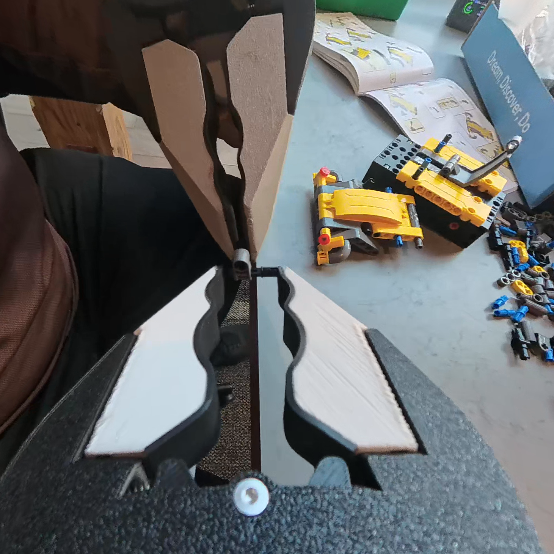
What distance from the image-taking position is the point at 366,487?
0.197 ft

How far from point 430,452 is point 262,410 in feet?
0.384

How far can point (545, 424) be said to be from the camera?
0.200m

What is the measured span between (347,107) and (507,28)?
0.218m

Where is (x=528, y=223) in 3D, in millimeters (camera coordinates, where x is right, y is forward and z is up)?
(223, 300, 46)

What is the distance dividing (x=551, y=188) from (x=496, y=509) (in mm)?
340

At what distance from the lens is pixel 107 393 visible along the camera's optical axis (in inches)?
2.71

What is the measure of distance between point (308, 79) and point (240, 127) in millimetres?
283

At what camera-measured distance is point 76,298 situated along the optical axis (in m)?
0.285

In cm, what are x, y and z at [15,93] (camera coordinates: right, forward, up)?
(-27.7, 31.5, 19.1)

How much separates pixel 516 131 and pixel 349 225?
255 mm

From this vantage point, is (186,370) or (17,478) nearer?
(17,478)

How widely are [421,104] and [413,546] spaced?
42.0 cm

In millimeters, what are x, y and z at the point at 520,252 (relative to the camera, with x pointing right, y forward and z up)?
(201, 277, 18)

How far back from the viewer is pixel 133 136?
127.6 cm

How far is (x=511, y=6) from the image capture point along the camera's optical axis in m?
0.370

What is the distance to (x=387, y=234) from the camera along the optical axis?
23.9 centimetres

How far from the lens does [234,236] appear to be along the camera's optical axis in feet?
0.472

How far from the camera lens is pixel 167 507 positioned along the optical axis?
4.6 centimetres
